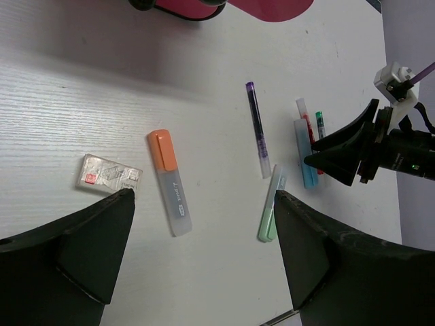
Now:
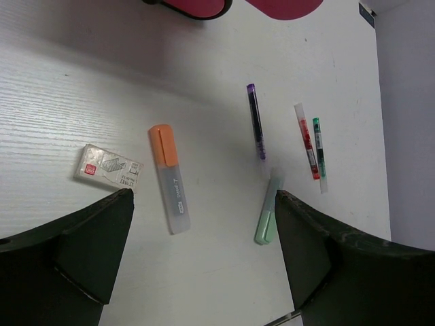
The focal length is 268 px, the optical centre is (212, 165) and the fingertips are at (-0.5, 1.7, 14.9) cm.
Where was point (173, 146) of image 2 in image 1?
[172, 150]
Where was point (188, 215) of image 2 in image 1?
[189, 217]
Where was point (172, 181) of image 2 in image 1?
[172, 185]
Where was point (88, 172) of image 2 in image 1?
[89, 182]
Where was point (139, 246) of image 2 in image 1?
[141, 249]
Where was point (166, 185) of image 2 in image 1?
[166, 189]
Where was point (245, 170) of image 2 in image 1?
[246, 169]
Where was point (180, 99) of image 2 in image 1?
[177, 103]
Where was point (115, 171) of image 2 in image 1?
[114, 179]
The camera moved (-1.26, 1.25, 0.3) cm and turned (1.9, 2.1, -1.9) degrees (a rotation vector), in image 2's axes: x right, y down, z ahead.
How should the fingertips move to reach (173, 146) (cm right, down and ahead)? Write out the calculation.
Match in image 1: (172, 150)
Lens distortion: small
With the camera's turn undone = (172, 150) rotated by (-1.9, -2.1, 1.9) degrees = (162, 157)
Parallax in x = 162 - 173 = -11 px
Pixels from centre = 162 - 212 = -50 px
Depth = (focal length × move right - pixels from centre × move ahead) / parallax = (268 × (-1.26) - (-50) × 0.3) / (-11) = (-337.68 - (-15)) / (-11) = -322.68 / (-11) = 29.3 cm
Right of the camera = (x - centre x) × depth / focal length = (173 - 212) × 29.3 / 268 = -4.3 cm
Down from the camera = (y - centre y) × depth / focal length = (146 - 165) × 29.3 / 268 = -2.1 cm
From the fingertips = (right, down, depth) - fingertips = (-4.3, -2.1, 29.3) - (-0.5, 1.7, 14.9) = (-3.8, -3.8, 14.4) cm
Between the fingers? no
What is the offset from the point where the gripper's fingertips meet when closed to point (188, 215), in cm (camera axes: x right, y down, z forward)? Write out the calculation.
Match in image 1: (189, 217)
Lens distortion: small
With the camera's turn undone = (189, 217) rotated by (-1.9, -2.1, 1.9) degrees = (177, 226)
Parallax in x = 177 - 188 = -11 px
Pixels from centre = 177 - 212 = -35 px
Depth = (focal length × move right - pixels from centre × move ahead) / parallax = (268 × (-1.26) - (-35) × 0.3) / (-11) = (-337.68 - (-10.5)) / (-11) = -327.18 / (-11) = 29.7 cm
Right of the camera = (x - centre x) × depth / focal length = (188 - 212) × 29.7 / 268 = -2.7 cm
Down from the camera = (y - centre y) × depth / focal length = (215 - 165) × 29.7 / 268 = 5.5 cm
From the fingertips = (right, down, depth) - fingertips = (-2.7, 5.5, 29.7) - (-0.5, 1.7, 14.9) = (-2.2, 3.8, 14.8) cm
Between the fingers? no
